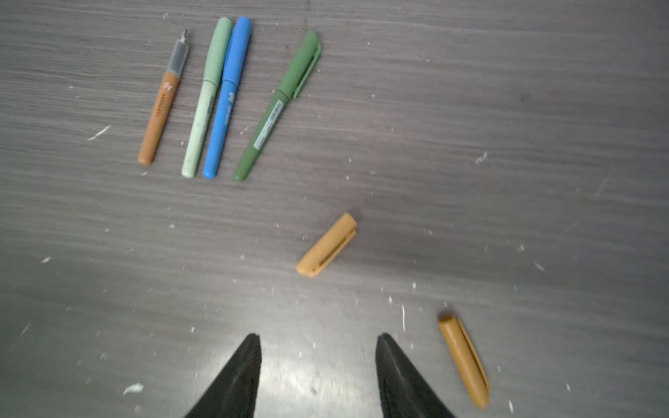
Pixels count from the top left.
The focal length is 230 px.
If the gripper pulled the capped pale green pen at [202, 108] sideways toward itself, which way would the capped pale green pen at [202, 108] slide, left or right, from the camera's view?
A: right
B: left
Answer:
A: right
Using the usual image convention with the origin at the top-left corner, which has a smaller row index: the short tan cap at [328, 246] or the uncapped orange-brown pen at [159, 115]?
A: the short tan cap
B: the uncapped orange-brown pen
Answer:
B: the uncapped orange-brown pen
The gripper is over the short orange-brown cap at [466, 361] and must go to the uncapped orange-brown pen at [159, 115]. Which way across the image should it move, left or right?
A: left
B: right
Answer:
A: left
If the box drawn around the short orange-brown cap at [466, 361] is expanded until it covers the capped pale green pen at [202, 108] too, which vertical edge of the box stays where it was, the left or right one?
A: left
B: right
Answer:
B: right
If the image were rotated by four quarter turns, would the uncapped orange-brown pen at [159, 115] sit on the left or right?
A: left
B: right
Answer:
A: left
